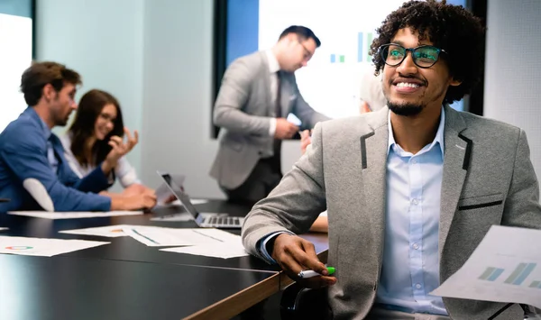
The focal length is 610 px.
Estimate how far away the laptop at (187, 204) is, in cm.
243.4
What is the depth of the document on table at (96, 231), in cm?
206.2
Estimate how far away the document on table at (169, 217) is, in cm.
265.9
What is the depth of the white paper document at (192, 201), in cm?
362.1
